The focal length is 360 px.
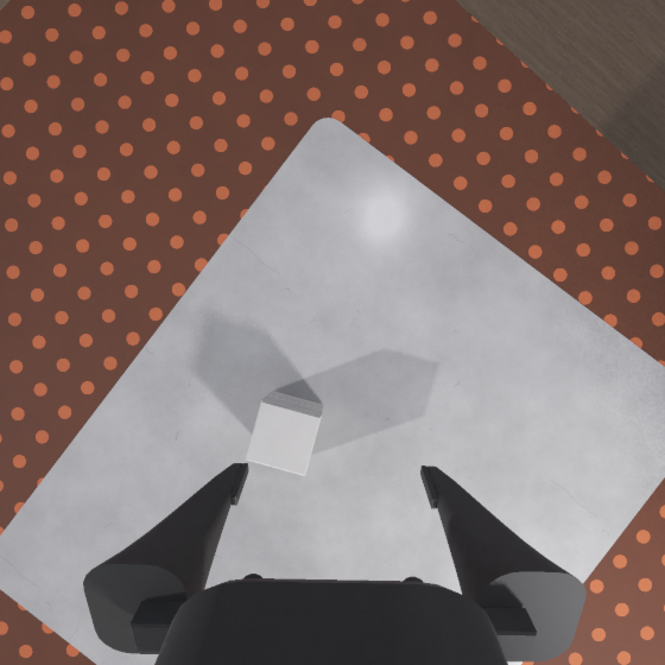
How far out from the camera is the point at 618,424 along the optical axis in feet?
0.886

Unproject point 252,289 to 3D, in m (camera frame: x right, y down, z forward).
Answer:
(-0.061, -0.033, 0.273)

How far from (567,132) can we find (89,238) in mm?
373

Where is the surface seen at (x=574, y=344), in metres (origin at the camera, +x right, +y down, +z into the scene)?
(0.183, 0.009, 0.271)

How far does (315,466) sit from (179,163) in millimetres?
253

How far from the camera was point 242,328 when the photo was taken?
0.273m

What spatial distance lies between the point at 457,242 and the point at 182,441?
25.8 centimetres

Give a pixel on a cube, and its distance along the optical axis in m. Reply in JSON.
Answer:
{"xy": [285, 432], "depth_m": 0.232}

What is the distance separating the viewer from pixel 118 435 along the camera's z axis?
0.274 metres

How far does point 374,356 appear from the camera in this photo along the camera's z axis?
27.2 cm

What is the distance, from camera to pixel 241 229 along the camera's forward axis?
10.76 inches

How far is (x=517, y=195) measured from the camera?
0.892ft

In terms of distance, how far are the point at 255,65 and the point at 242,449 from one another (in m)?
0.293

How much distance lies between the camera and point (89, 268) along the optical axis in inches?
10.81

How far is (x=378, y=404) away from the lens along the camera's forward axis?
0.272 metres
